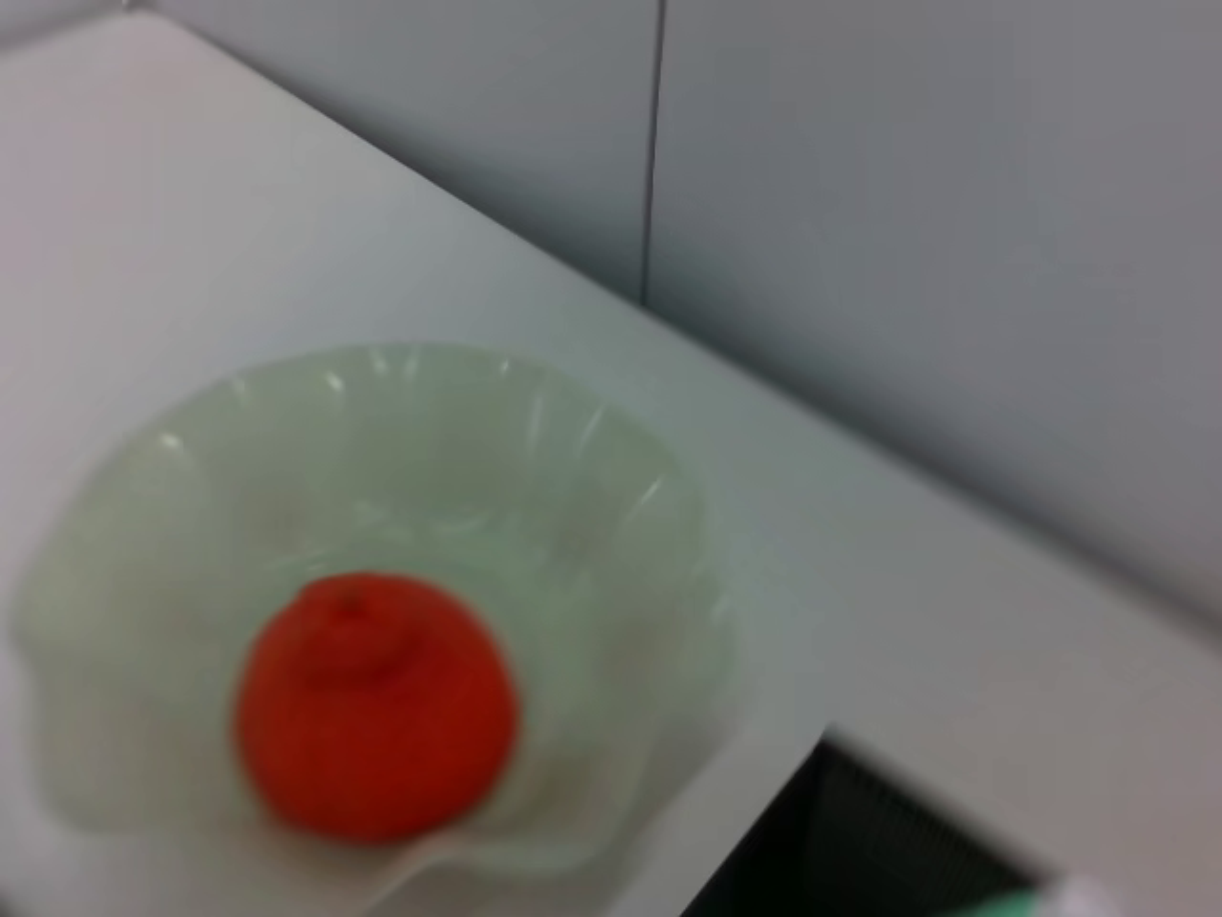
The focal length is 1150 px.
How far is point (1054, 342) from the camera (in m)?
0.43
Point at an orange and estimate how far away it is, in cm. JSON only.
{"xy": [377, 709], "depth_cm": 32.8}
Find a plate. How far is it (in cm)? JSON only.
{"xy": [575, 480], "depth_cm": 42.2}
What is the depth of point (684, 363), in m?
0.51
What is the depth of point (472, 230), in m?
0.58
